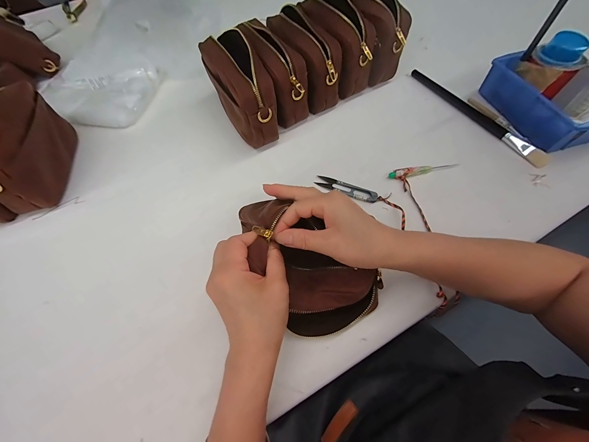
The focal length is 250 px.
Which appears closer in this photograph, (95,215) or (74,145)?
(95,215)

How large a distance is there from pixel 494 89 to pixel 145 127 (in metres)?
0.68

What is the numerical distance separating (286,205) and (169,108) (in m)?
0.41

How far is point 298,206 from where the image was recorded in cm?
25.8

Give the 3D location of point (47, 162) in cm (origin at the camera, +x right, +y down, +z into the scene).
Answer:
(-40.3, -9.5, 41.3)

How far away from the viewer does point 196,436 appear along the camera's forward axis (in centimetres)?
27.2

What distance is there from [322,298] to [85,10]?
3.703 ft

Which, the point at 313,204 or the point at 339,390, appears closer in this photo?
the point at 313,204

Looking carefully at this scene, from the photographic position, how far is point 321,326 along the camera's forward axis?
30.3 centimetres

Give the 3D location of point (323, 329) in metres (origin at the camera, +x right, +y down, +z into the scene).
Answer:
(0.034, 0.129, 0.302)

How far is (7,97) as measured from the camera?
370 mm

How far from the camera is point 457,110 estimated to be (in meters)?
0.48

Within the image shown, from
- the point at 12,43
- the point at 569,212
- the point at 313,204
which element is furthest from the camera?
the point at 12,43

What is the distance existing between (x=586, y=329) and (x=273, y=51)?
0.51 m

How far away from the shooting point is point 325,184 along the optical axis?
1.369ft

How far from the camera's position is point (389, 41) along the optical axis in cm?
46.7

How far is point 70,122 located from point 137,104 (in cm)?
13.5

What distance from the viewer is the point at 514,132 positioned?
0.45 metres

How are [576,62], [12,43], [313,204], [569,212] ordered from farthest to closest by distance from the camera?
[12,43]
[576,62]
[569,212]
[313,204]

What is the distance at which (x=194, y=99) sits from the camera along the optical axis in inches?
20.26

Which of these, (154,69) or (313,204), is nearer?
(313,204)

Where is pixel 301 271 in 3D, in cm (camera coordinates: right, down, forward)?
(0.8, 5.9, 29.5)

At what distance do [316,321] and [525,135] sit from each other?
495 mm
